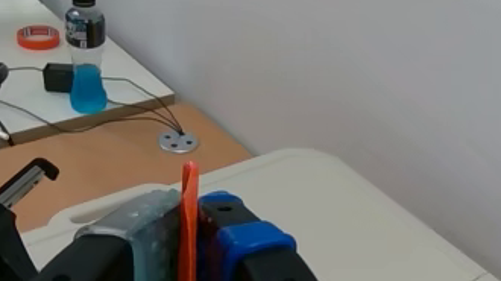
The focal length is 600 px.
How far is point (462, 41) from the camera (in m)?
0.680
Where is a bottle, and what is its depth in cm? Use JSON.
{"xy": [84, 18], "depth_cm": 101.5}
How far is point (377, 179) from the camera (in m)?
0.861
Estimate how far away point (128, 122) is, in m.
1.132
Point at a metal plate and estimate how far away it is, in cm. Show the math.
Pixel: (175, 143)
Edges: (158, 142), (199, 142)
Size in the image = 199 - 158 = 41 px
True size: about 7.5 cm
Depth = focal length * true size / size in the image = 600 * 7.5 / 41 = 109.8 cm
